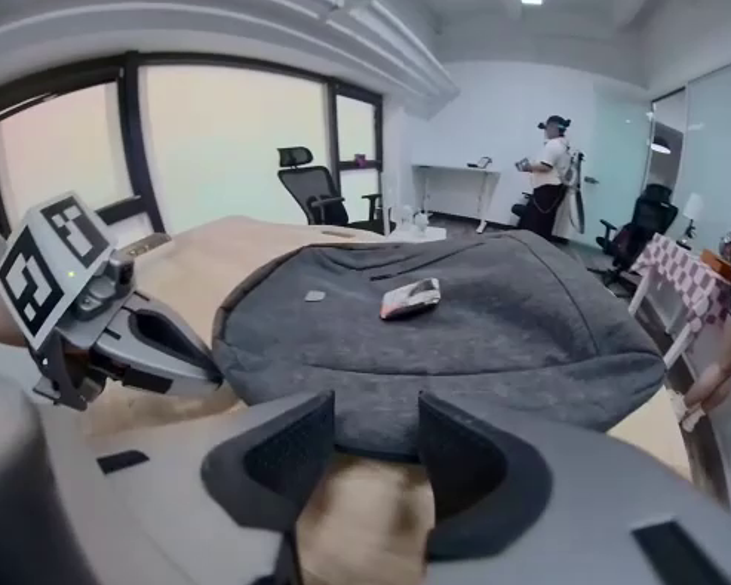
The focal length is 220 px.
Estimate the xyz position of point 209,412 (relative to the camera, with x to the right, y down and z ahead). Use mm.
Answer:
(-154, 119, 184)

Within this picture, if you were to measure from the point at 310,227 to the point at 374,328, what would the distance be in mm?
557

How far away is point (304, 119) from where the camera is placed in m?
1.625

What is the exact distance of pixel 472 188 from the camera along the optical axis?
2.777 meters

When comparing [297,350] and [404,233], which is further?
[404,233]

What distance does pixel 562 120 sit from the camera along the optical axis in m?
1.292

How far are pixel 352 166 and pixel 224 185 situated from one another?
4.592 ft

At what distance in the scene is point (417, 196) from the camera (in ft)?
10.306

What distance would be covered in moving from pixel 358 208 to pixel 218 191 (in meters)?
1.575

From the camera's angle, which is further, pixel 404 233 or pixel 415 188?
pixel 415 188

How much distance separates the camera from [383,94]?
2.116m

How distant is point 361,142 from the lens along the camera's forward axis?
227.2 centimetres

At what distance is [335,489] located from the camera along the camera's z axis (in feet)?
0.453

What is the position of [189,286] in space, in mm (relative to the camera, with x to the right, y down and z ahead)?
(-361, -10, 396)

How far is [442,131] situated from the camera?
2701 millimetres

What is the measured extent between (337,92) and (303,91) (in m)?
0.394

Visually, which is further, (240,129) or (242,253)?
(240,129)
